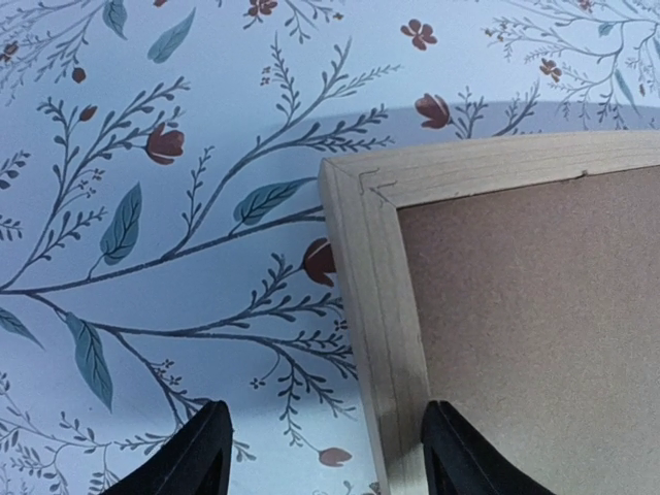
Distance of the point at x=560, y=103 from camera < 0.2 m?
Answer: Yes.
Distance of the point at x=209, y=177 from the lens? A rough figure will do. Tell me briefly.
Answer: Somewhere near 0.12 m.
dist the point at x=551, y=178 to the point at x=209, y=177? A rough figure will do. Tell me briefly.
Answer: Close to 0.13 m.
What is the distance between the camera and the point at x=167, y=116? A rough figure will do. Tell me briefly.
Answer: Estimated at 0.12 m.
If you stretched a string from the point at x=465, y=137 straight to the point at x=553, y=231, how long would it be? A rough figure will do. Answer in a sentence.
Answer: I get 0.05 m.
